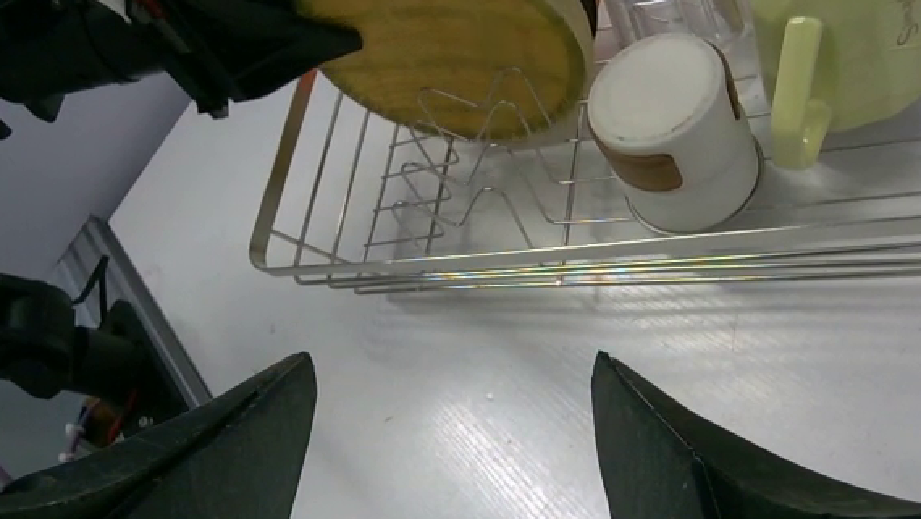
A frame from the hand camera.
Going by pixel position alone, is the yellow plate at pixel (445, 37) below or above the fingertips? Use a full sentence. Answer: In the photo, the yellow plate at pixel (445, 37) is above the fingertips.
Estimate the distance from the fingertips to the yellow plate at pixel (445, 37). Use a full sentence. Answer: From the fingertips, the distance to the yellow plate at pixel (445, 37) comes to 28.8 centimetres.
